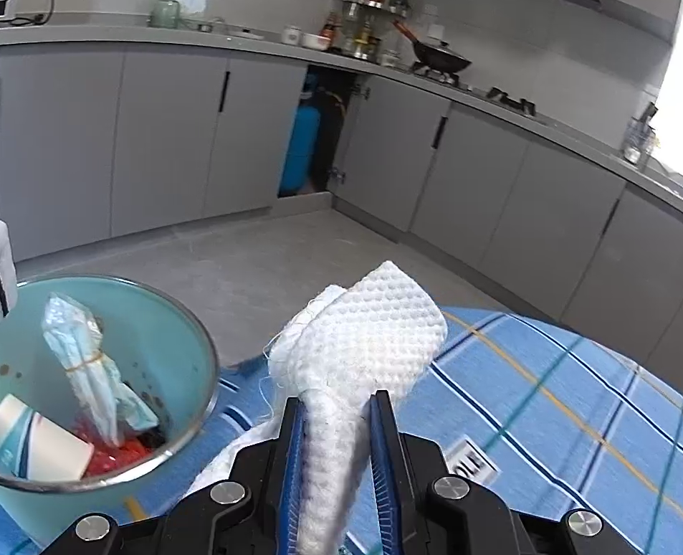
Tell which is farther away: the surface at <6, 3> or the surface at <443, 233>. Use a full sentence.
Seen from the camera, of the surface at <6, 3> and the surface at <443, 233> the further one is the surface at <443, 233>.
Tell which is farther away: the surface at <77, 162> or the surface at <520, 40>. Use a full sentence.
Seen from the camera, of the surface at <77, 162> and the surface at <520, 40> the further one is the surface at <520, 40>.
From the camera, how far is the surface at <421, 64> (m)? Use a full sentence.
The image puts the surface at <421, 64> at a depth of 2.08 m.
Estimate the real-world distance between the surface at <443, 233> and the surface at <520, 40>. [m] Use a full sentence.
The straight-line distance between the surface at <443, 233> and the surface at <520, 40> is 1.21 m.
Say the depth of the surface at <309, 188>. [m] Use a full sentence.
The depth of the surface at <309, 188> is 2.26 m.
